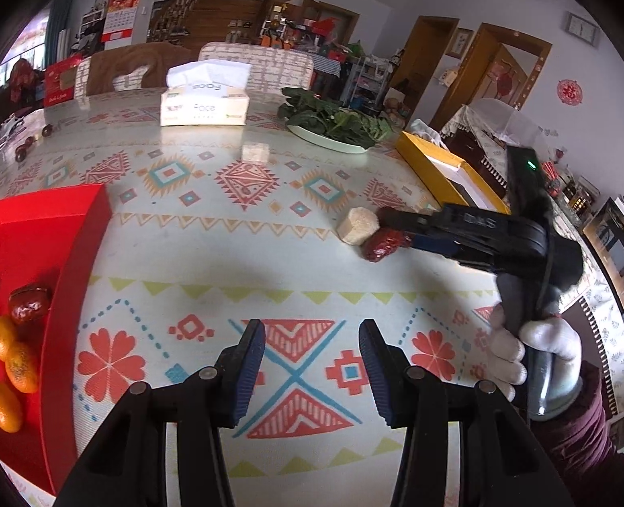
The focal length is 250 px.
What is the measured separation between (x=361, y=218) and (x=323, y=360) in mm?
137

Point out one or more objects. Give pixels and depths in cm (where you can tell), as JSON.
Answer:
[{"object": "red box", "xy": [72, 271]}, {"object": "red date", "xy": [27, 303]}, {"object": "tissue box", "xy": [205, 102], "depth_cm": 29.6}]

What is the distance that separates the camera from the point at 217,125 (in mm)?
339

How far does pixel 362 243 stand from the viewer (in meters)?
0.239

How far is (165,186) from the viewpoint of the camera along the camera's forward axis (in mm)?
220

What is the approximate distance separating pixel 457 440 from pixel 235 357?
0.629 feet

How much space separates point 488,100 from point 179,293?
211.3cm

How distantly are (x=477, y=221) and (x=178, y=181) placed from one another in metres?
0.277

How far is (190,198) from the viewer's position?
0.719 feet

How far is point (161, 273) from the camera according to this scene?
16.0 cm

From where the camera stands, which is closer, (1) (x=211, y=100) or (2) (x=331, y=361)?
(2) (x=331, y=361)

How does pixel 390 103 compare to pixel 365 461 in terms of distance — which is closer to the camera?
pixel 365 461

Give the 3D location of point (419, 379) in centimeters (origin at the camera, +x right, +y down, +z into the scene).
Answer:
(3.5, 4.0, 6.7)

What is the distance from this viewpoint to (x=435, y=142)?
0.566 metres

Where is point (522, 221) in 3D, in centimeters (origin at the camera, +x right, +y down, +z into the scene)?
(14.0, -2.3, 12.0)

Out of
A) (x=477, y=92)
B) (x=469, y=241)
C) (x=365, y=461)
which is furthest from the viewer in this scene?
(x=477, y=92)

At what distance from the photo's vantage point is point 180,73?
26.7cm

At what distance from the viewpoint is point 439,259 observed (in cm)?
27.5
